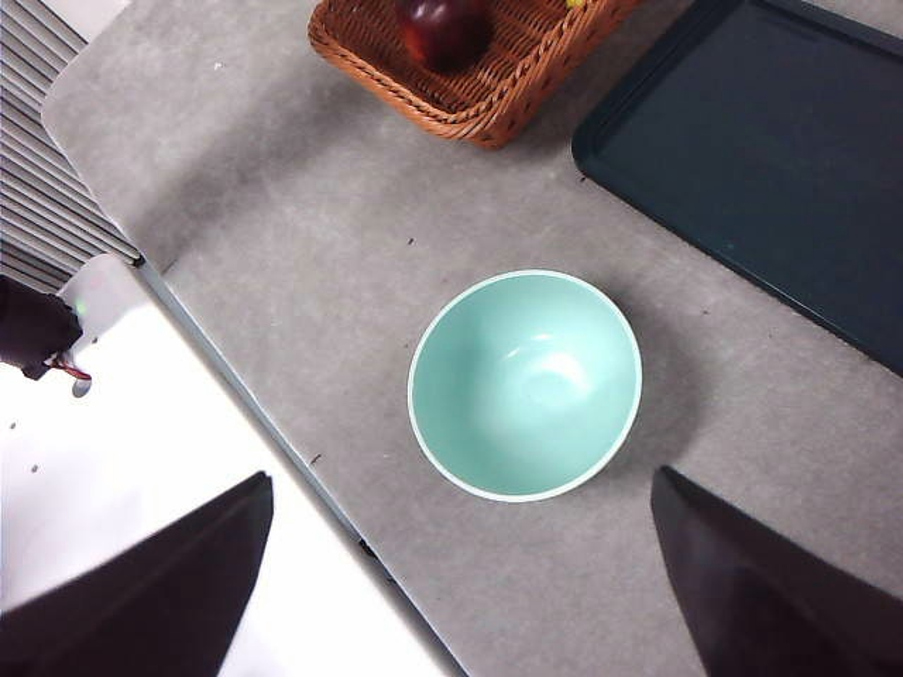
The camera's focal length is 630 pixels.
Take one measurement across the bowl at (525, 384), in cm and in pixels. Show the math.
Physical size ~ 12.2 cm
Edges: (407, 386), (642, 386)
Apparent size = 642 - 407 = 235 px
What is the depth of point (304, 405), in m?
0.422
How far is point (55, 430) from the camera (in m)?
0.492
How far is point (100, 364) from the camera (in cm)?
49.9
